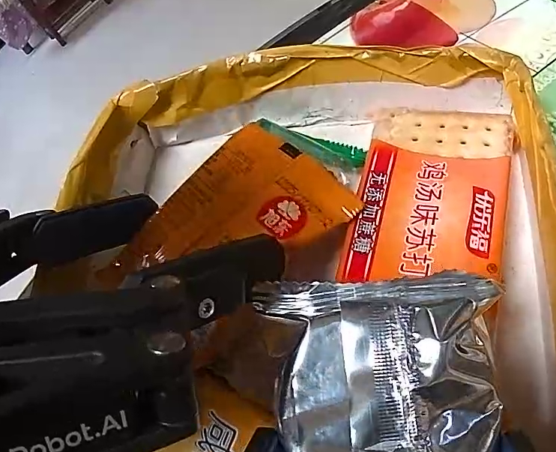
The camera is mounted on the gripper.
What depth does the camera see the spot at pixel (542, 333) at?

13.3 cm, roughly.

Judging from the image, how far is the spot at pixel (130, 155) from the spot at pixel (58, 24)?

~322.7 cm

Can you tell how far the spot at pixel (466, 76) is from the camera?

I'd estimate 17.3 cm.

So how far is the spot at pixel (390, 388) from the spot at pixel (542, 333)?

Just about 7.2 cm.

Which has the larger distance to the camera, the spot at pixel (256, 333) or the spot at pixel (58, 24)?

Farther: the spot at pixel (58, 24)

